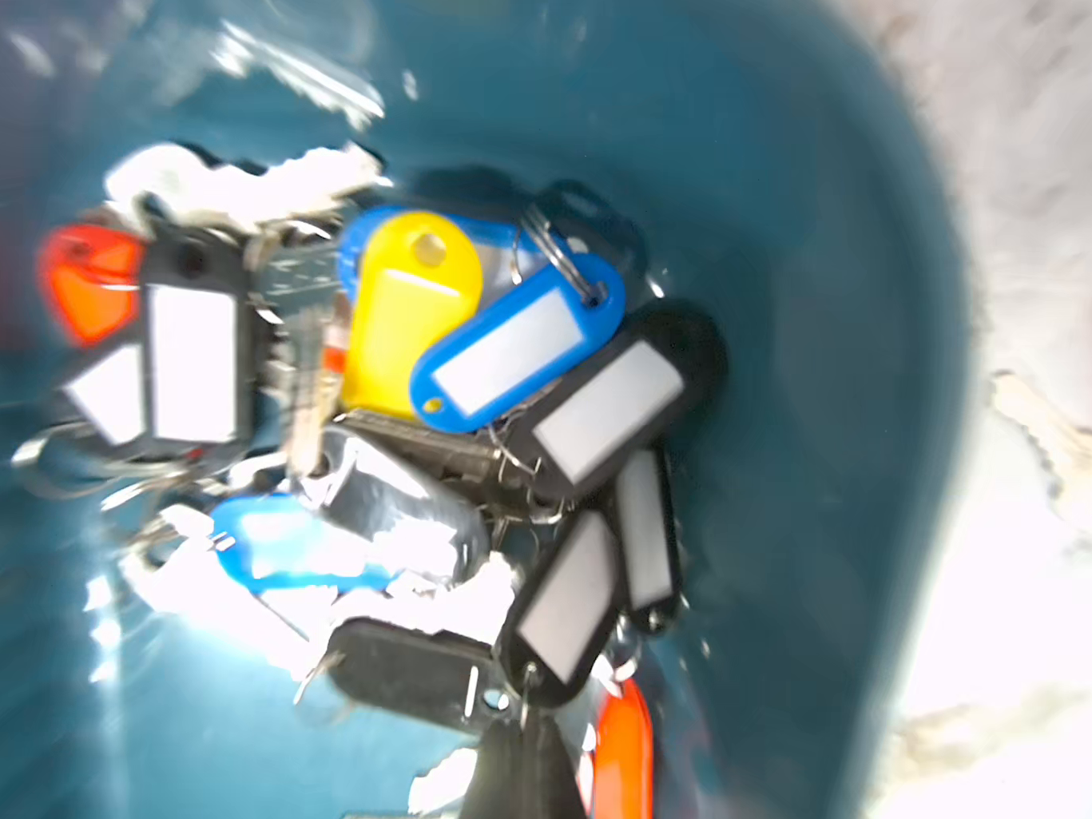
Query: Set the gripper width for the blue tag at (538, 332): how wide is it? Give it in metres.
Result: 0.019 m
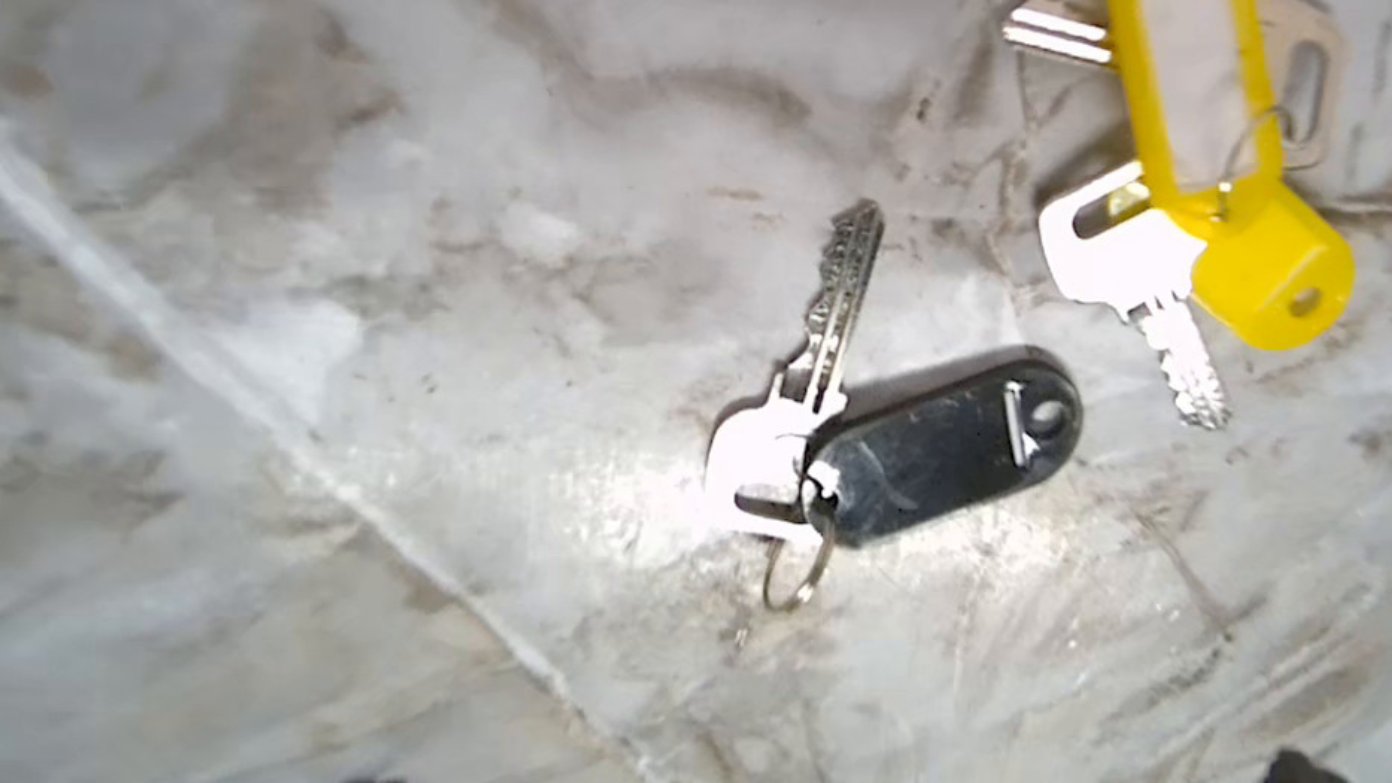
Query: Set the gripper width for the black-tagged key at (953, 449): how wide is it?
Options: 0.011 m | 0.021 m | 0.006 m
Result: 0.021 m
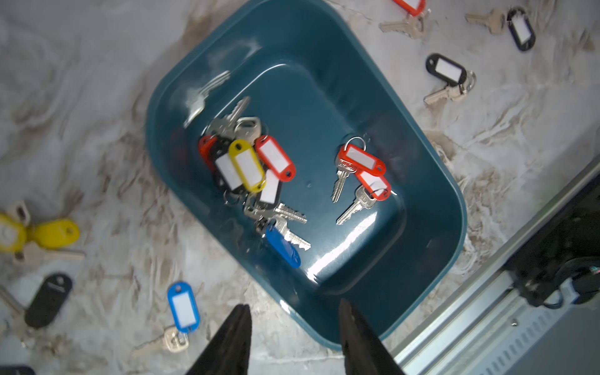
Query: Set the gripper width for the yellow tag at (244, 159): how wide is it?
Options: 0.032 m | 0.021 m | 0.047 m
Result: 0.021 m
